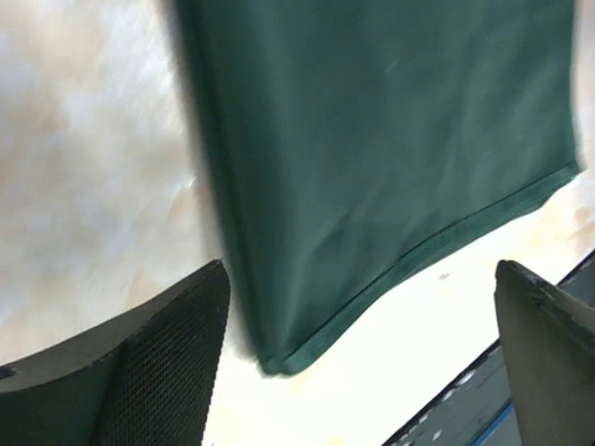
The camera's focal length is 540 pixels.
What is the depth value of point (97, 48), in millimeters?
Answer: 153
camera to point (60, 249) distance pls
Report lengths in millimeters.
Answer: 163
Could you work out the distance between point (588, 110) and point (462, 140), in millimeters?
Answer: 146
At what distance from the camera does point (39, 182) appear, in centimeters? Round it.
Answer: 15
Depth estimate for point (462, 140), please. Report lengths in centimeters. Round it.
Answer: 26
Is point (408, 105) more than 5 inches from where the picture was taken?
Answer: yes
